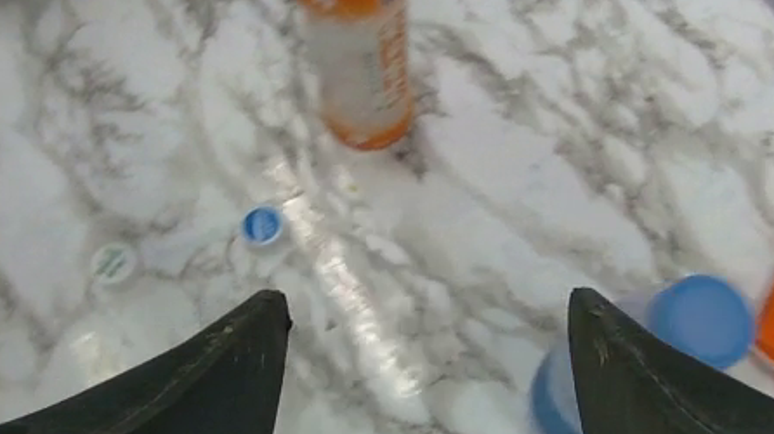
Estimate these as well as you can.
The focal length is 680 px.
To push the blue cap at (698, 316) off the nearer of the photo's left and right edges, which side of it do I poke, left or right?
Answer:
left
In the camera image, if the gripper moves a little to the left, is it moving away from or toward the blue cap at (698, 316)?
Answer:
away from
